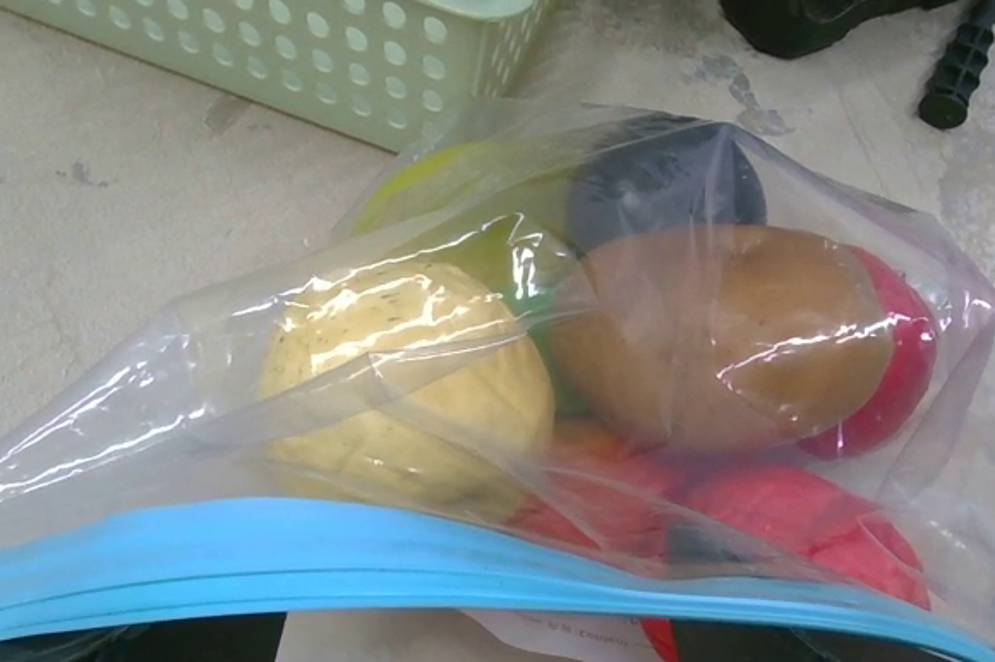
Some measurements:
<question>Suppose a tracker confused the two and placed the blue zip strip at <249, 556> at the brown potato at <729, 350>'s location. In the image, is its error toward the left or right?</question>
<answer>Right.</answer>
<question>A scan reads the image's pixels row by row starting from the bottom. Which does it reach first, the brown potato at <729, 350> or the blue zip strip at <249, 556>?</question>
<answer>The blue zip strip.</answer>
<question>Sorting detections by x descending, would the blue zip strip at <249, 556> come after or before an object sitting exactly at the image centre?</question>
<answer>After.</answer>
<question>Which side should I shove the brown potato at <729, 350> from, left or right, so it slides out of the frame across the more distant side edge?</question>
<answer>Right.</answer>
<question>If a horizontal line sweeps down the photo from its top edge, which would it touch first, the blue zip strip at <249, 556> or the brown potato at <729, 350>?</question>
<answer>The brown potato.</answer>
